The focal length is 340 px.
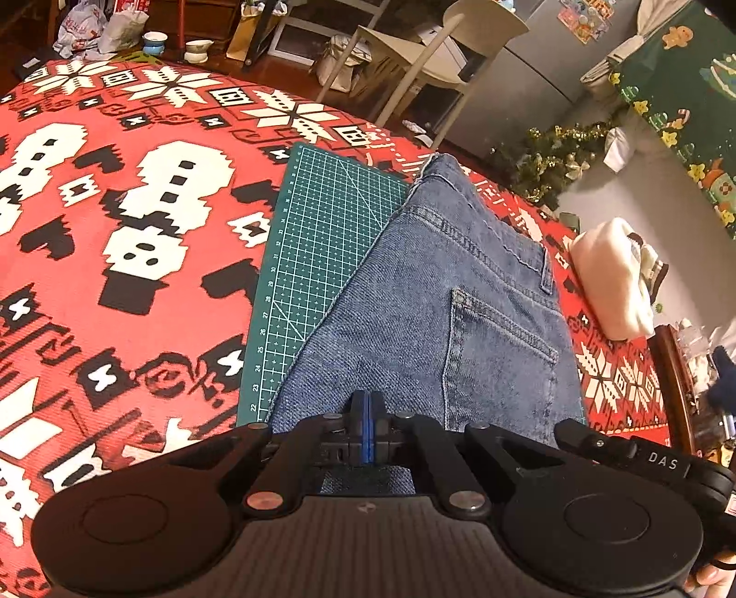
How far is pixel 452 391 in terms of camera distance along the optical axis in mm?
190

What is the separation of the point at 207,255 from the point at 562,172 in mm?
1627

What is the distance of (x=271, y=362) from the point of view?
0.169 metres

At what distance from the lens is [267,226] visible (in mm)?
210

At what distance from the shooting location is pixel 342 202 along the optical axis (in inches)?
9.82

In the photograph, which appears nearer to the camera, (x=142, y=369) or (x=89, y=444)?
(x=89, y=444)

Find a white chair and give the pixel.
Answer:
[414, 60]

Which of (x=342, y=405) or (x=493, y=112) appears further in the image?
(x=493, y=112)

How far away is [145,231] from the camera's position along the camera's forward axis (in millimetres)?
166

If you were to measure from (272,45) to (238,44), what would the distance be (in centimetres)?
26.9

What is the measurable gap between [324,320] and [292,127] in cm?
20.7

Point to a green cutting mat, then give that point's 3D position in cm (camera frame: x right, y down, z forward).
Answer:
(318, 244), at (-3.2, -5.0, 21.8)

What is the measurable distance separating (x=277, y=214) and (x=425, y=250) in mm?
99

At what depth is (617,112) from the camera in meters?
1.004

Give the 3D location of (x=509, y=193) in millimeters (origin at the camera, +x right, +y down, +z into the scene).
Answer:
(197, -175, 420)

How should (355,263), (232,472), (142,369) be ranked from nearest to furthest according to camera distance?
(232,472) < (142,369) < (355,263)

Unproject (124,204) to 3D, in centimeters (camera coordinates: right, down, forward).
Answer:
(-15.1, -7.3, 16.5)

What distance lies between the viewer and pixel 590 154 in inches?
45.93

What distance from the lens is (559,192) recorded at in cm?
140.5
